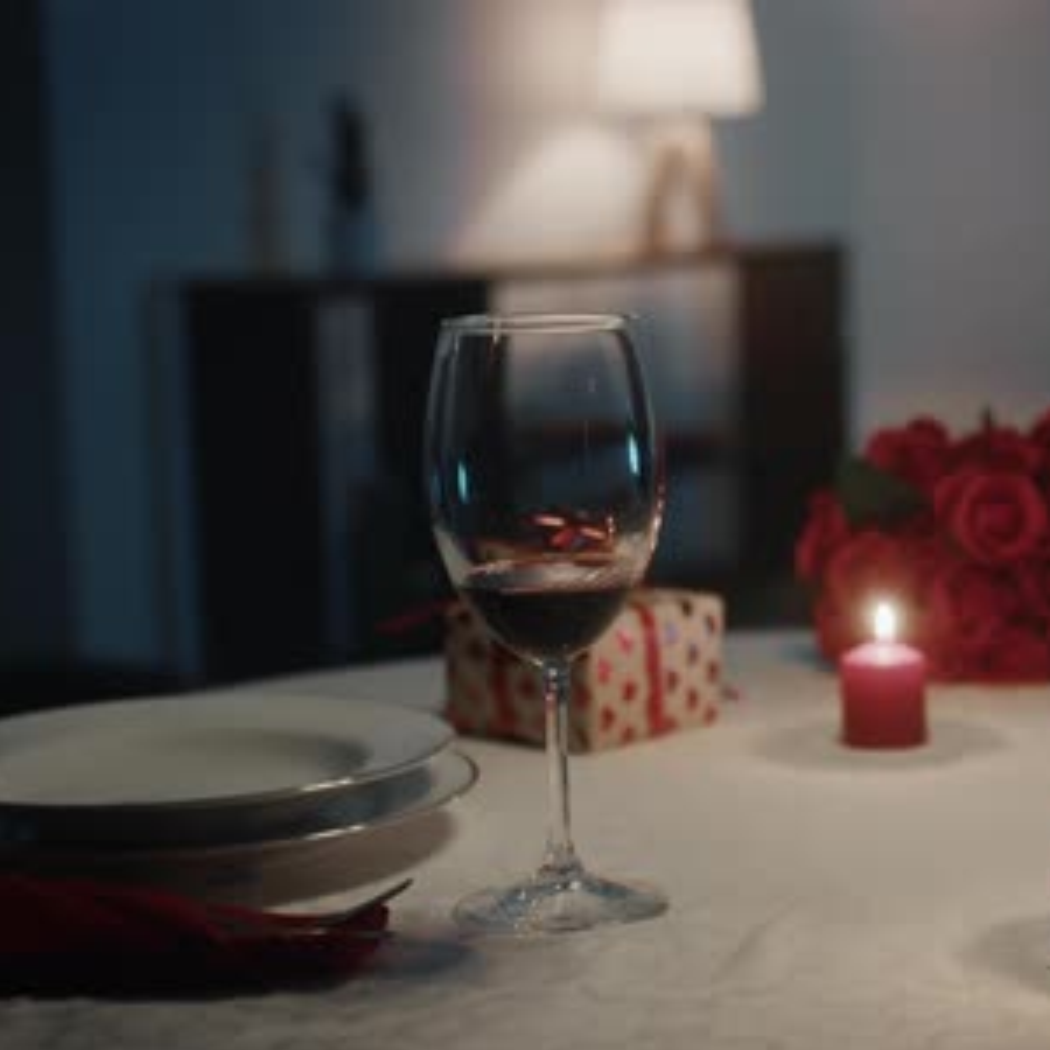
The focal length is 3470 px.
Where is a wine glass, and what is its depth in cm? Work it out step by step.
Pixel: (544, 540)
Edge pixels: (537, 316), (565, 925)
Span in the image = sqrt((565 - 537)^2 + (925 - 316)^2) = 610 px
True span: about 21.4 cm
Depth = focal length * true span / span in the image = 3470 * 21.4 / 610 = 121.7 cm
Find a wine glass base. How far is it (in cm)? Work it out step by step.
Pixel: (558, 904)
Edge pixels: (453, 911), (663, 897)
Span in the image = sqrt((663 - 453)^2 + (911 - 897)^2) = 210 px
True span: about 7.5 cm
Depth = focal length * true span / span in the image = 3470 * 7.5 / 210 = 123.9 cm
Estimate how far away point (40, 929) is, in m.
1.157
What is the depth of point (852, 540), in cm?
169.4
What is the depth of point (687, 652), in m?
1.549
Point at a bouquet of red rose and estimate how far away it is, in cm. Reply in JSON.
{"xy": [1002, 551], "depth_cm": 165.1}
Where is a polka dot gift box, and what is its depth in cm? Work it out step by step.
Pixel: (603, 677)
Edge pixels: (449, 694), (719, 659)
Span in the image = sqrt((719 - 449)^2 + (694 - 659)^2) = 272 px
True span: about 12.0 cm
Depth = focal length * true span / span in the image = 3470 * 12.0 / 272 = 153.1 cm
